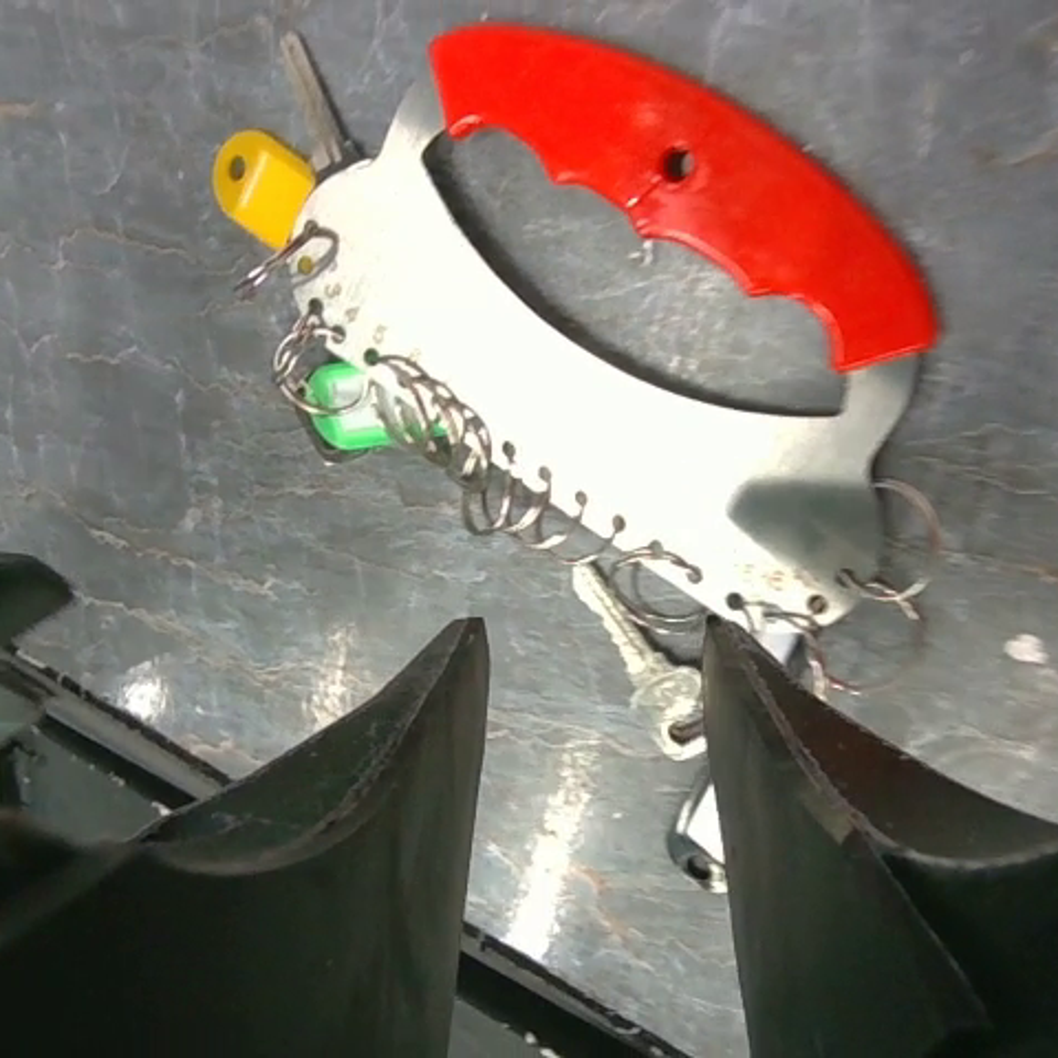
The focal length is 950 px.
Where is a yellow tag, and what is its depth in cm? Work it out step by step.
Position in the image: (263, 175)
Edge pixels: (233, 221), (288, 149)
Apparent size = √((288 - 233)² + (221 - 149)²) = 91 px
Real size ≈ 2.3 cm
Depth = focal length × real size / apparent size = 950 × 2.3 / 91 = 24.0 cm
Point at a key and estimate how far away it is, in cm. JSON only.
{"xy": [666, 682], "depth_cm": 22.5}
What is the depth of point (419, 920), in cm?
9.4
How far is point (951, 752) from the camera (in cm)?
20.2
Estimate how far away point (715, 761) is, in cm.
13.1
